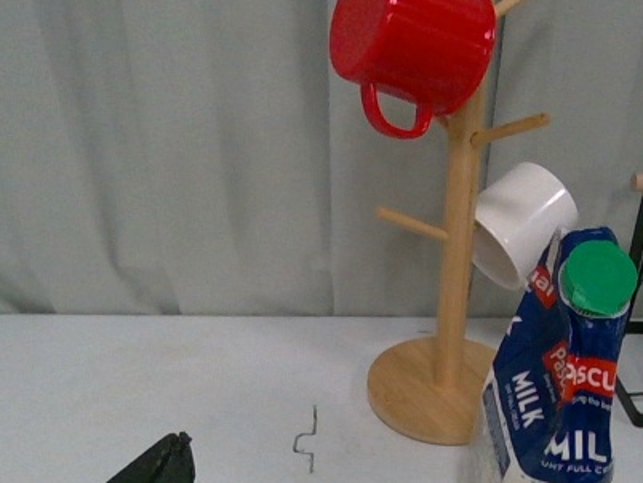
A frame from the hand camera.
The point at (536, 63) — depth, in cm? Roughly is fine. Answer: 46 cm
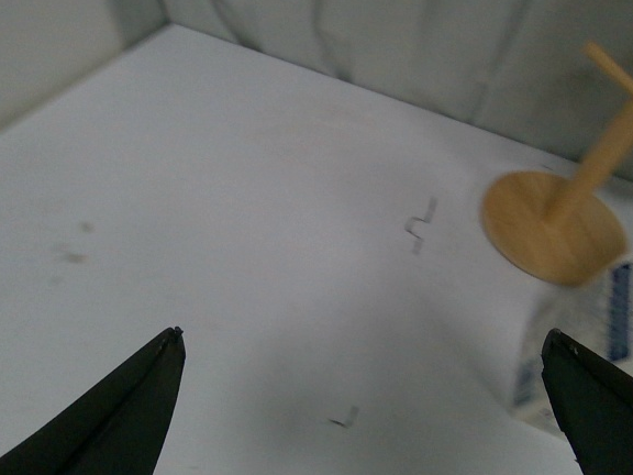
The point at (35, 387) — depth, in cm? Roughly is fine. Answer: 28 cm
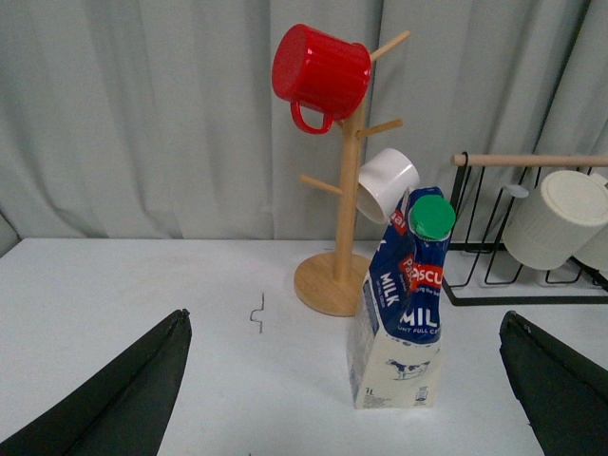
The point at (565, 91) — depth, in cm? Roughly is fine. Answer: 47 cm
